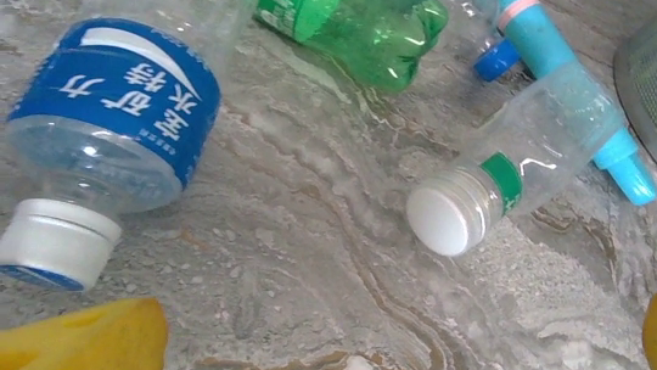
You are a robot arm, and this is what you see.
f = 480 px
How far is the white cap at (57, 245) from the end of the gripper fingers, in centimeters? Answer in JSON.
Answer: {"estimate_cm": 11.7}
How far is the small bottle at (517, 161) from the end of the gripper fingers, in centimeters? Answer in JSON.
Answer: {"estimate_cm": 17.0}
